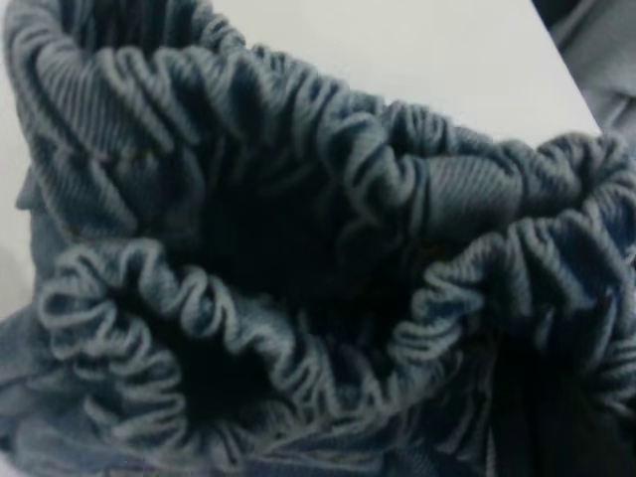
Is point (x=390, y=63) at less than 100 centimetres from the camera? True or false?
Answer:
True.
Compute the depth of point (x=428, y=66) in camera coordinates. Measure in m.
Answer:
0.527 metres.
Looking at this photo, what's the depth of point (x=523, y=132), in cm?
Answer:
55.5 centimetres.
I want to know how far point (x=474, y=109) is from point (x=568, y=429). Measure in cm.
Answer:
47.4 centimetres.
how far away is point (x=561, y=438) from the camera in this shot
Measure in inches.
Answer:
3.5 inches.
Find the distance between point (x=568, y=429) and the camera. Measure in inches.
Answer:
3.6 inches.
